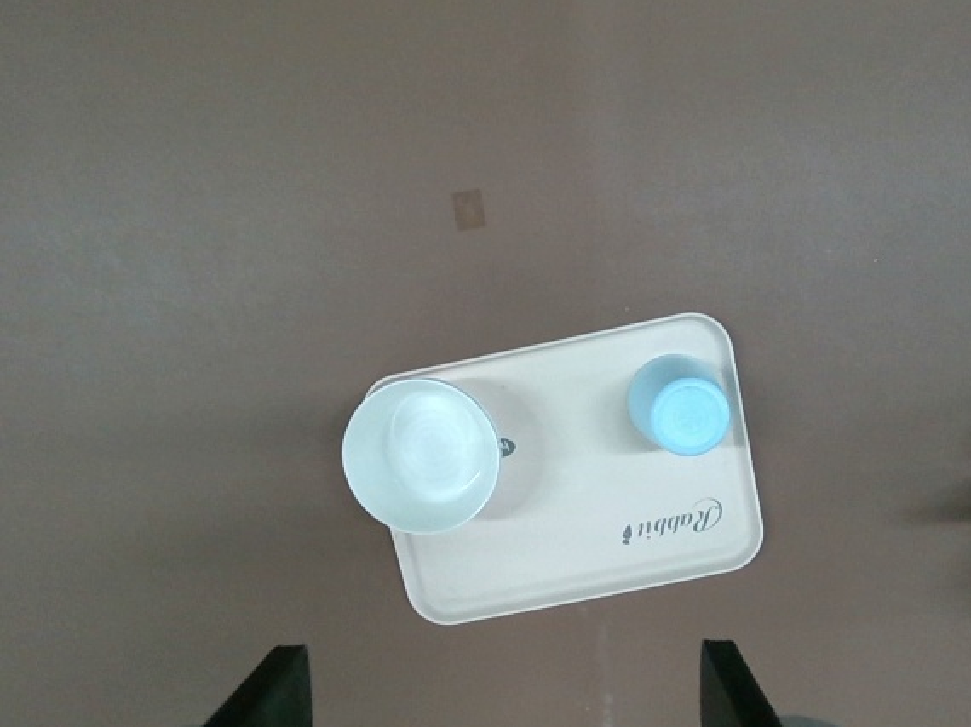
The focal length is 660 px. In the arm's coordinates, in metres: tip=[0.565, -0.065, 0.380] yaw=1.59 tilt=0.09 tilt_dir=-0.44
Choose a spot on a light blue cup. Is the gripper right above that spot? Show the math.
Light blue cup: at (678, 407)
Where the gripper would land: (556, 404)
Error right in the picture ≈ 0.086 m
Error up in the picture ≈ 0.010 m
Picture right, in the arm's axes = (cos(yaw), sin(yaw)) = (cos(1.59), sin(1.59)) = (-0.019, 1.000)
Picture up, in the arm's axes = (-sin(yaw), cos(yaw)) = (-1.000, -0.019)
Move = error right × picture right + error up × picture up = 0.086 × (-0.019, 1.000) + 0.010 × (-1.000, -0.019) = (-0.012, 0.086) m
Target = tip + move = (0.565, -0.065) + (-0.012, 0.086) = (0.553, 0.021) m
Length of the move = √((-0.012)² + 0.086²) = 0.087 m
Lined up (within 0.02 m)? 0.087 ≥ 0.02, so no
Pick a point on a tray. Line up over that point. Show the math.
Tray: at (597, 513)
Where the gripper would land: (556, 404)
Error right in the picture ≈ 0.032 m
Error up in the picture ≈ -0.093 m
Picture right, in the arm's axes = (cos(yaw), sin(yaw)) = (cos(1.59), sin(1.59)) = (-0.019, 1.000)
Picture up, in the arm's axes = (-sin(yaw), cos(yaw)) = (-1.000, -0.019)
Move = error right × picture right + error up × picture up = 0.032 × (-0.019, 1.000) + (-0.093) × (-1.000, -0.019) = (0.092, 0.034) m
Target = tip + move = (0.565, -0.065) + (0.092, 0.034) = (0.657, -0.031) m
Length of the move = √(0.092² + 0.034²) = 0.098 m
Lined up before moving (within 0.02 m)? 0.098 ≥ 0.02, so no
